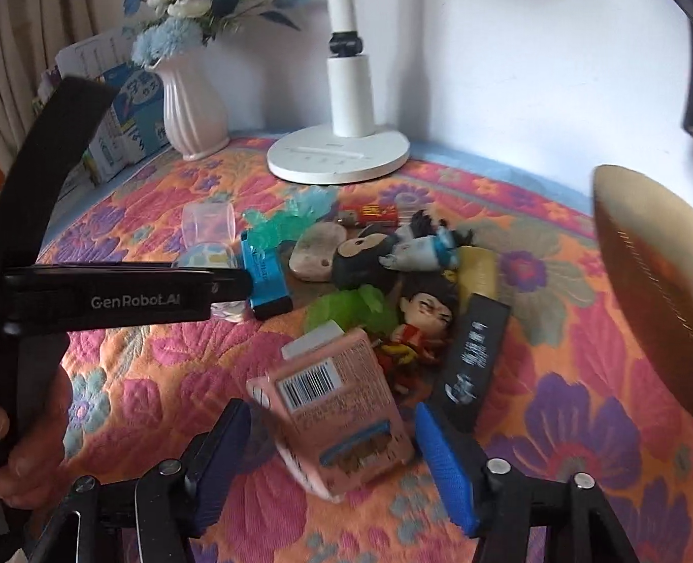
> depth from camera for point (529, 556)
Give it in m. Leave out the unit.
0.077
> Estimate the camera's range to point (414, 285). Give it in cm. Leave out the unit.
15.8
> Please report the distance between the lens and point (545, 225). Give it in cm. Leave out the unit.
23.7
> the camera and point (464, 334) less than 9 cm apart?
No
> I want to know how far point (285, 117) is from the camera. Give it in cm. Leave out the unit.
45.6
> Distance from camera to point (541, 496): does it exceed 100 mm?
No
